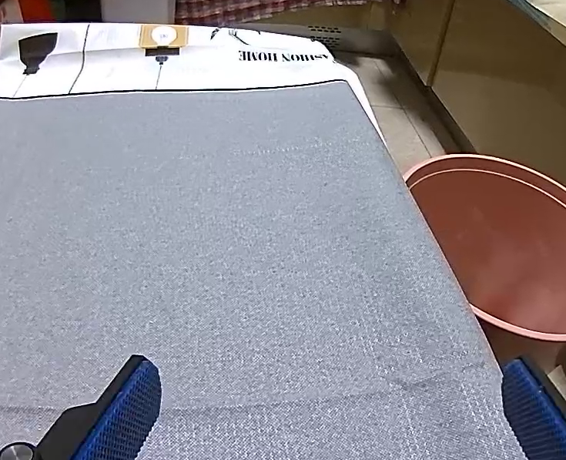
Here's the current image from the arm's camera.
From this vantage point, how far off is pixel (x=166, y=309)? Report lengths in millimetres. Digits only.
270

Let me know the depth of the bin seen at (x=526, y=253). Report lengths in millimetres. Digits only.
517

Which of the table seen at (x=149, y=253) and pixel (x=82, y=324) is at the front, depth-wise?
pixel (x=82, y=324)

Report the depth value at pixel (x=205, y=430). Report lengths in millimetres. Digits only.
215

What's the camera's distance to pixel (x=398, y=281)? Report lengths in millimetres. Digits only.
288

